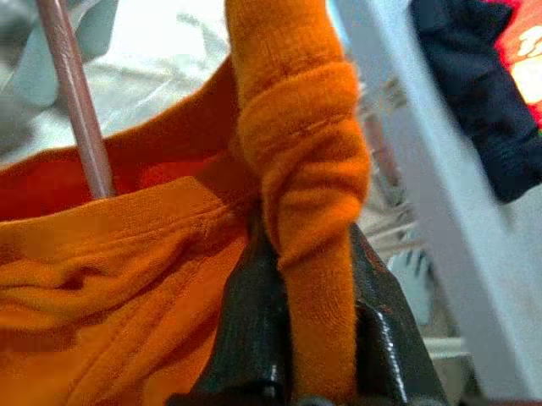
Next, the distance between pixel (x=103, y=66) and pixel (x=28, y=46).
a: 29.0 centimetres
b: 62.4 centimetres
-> a
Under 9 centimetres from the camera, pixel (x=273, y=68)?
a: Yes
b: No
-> a
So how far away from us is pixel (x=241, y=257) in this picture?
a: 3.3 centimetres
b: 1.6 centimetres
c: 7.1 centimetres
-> c
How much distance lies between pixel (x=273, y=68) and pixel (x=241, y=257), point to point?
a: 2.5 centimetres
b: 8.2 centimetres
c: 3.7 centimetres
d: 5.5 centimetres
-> c
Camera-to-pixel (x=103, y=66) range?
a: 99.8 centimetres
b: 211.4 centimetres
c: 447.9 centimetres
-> a
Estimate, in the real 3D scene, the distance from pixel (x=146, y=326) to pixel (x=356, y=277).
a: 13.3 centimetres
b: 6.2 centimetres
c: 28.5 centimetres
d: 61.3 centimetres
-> b
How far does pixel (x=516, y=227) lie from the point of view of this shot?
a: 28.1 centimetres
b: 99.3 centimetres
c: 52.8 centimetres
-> c
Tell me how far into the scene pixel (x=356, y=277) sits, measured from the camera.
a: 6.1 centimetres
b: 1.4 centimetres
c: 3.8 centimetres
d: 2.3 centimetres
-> a
